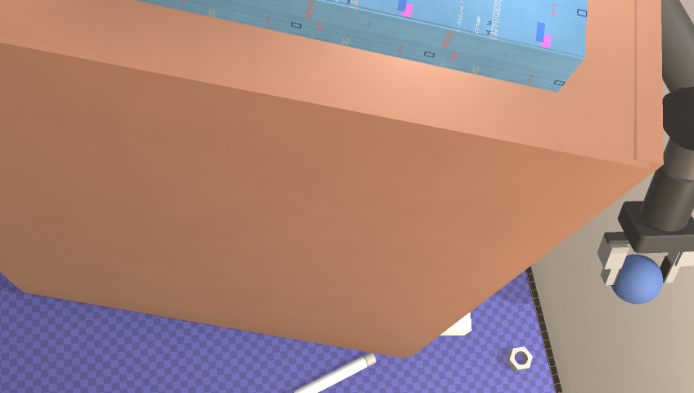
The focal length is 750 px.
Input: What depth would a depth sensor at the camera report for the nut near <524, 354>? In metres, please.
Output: 0.910 meters
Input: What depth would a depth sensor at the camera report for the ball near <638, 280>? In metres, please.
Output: 0.831 meters
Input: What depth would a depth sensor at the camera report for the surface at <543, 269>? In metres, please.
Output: 1.669 meters
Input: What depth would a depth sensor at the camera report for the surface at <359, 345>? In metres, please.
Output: 0.869 meters
